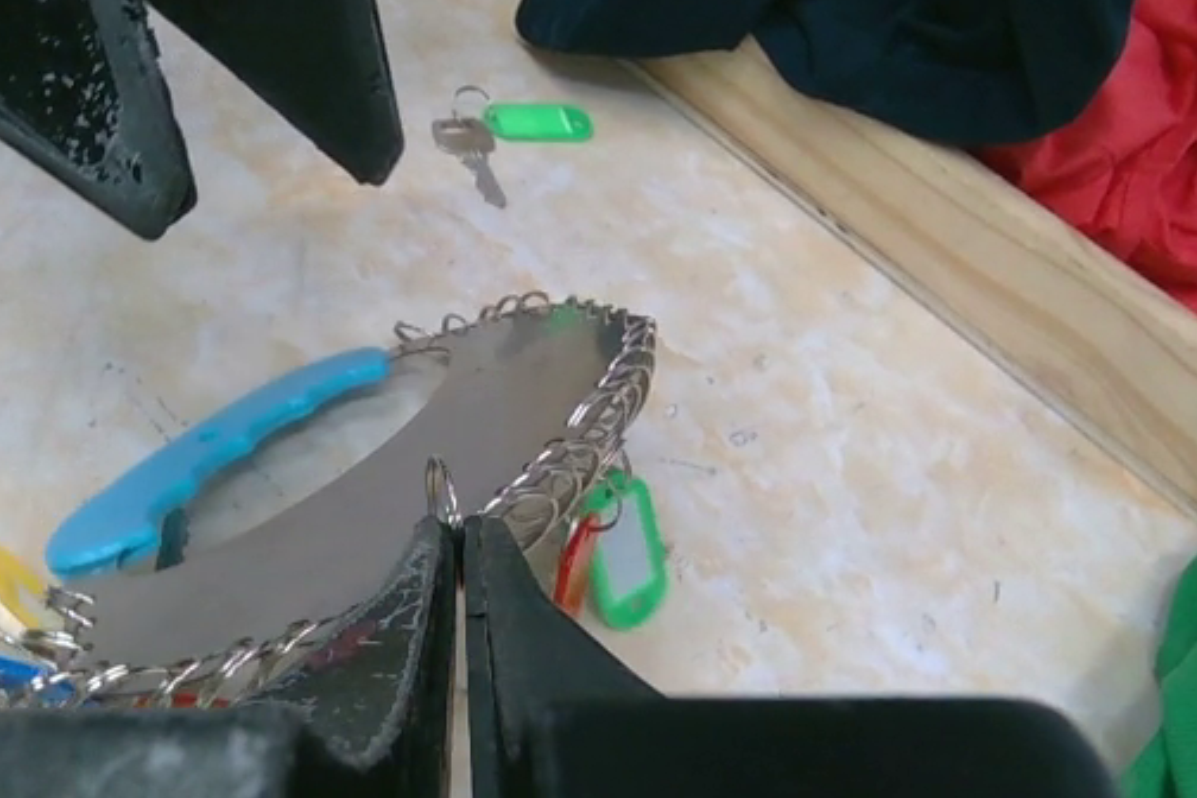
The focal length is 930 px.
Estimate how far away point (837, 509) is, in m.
0.297
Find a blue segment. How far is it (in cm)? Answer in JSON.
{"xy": [117, 528], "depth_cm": 20.6}
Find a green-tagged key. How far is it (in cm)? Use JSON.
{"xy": [511, 119], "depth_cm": 39.0}
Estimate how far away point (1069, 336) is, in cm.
33.5
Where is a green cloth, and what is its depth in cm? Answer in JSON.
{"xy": [1188, 784], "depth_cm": 22.1}
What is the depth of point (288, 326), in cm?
29.7
